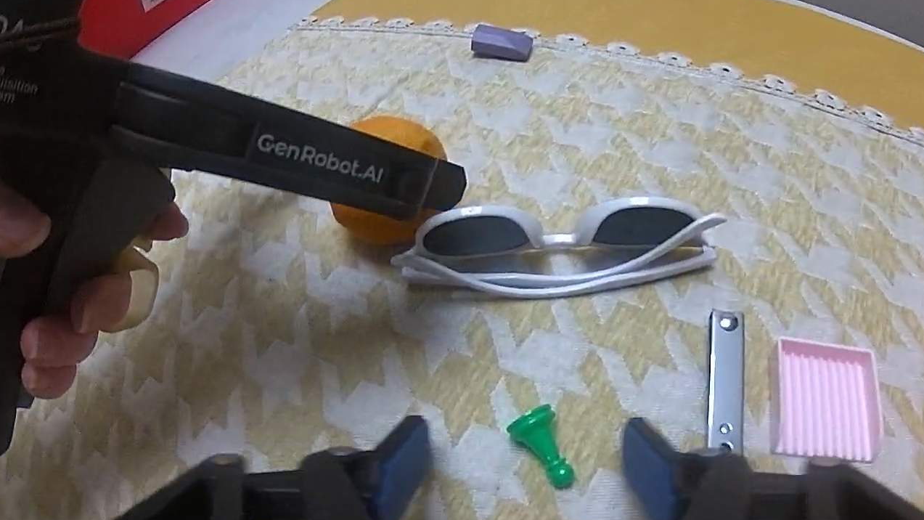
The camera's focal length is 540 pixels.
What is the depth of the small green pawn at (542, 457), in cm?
17.5
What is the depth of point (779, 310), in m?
0.203
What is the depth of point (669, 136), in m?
0.271
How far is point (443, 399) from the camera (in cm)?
18.8
